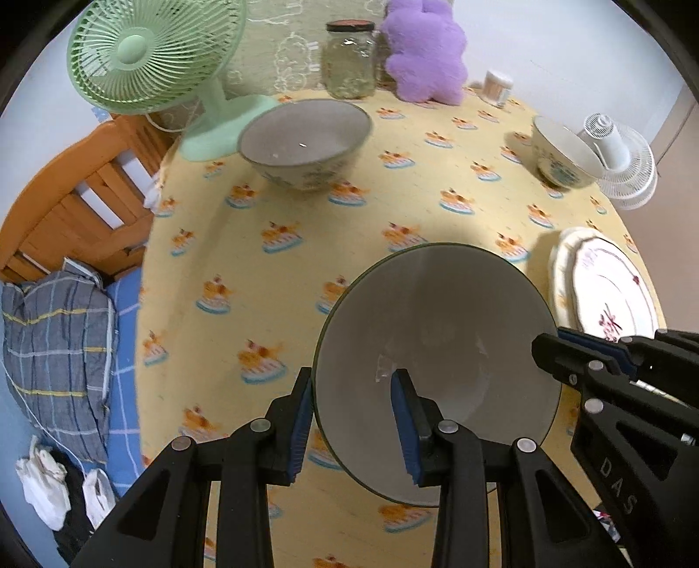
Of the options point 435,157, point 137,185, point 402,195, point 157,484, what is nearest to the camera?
point 157,484

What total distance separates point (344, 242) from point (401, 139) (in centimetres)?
18.3

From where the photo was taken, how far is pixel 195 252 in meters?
0.237

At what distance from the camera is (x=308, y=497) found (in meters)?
0.162

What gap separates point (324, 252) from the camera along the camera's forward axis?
0.235 meters

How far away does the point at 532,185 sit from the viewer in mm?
276

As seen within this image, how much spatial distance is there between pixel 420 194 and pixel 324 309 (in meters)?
0.159

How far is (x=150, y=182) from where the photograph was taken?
0.415m

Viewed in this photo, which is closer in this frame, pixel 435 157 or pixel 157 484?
pixel 157 484

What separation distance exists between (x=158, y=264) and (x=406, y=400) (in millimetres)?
280

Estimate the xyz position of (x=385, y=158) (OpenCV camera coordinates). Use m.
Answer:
(0.040, -0.172, 0.282)

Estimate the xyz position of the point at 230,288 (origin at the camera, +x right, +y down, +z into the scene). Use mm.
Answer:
(-109, -15, 223)

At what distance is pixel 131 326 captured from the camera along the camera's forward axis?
1.678 ft

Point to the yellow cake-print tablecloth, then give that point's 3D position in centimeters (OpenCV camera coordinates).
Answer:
(306,245), at (-4.2, -5.4, 23.8)

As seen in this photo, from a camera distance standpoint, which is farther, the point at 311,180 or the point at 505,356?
the point at 311,180

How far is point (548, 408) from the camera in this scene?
102 millimetres

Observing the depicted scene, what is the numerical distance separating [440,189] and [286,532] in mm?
358

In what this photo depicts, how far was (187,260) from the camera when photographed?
9.20 inches
